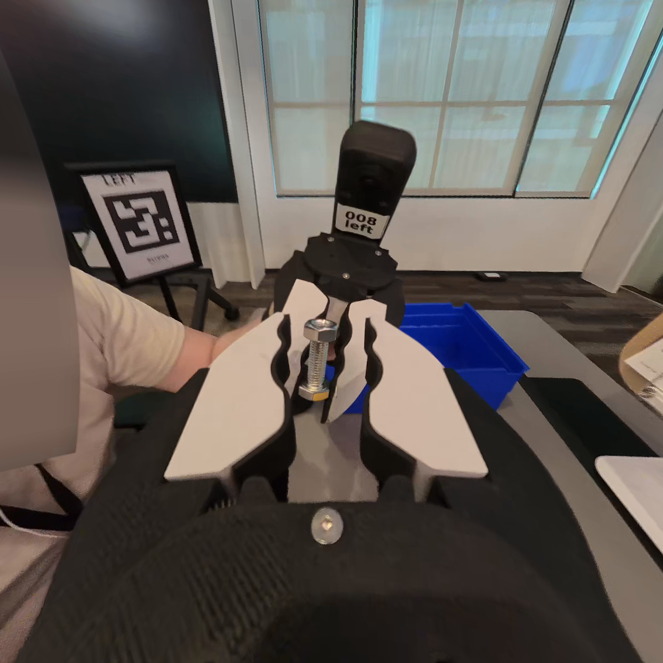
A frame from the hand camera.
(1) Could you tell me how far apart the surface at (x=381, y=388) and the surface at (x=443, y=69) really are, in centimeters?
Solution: They're about 309.7 centimeters apart.
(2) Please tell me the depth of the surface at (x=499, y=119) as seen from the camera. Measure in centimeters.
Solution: About 233.5 centimeters.
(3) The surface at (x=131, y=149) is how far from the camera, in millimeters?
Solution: About 1201 millimeters from the camera.
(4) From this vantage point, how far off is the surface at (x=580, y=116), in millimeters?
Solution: About 2295 millimeters from the camera.
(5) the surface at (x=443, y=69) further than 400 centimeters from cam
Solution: no
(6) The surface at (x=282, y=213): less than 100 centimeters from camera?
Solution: no
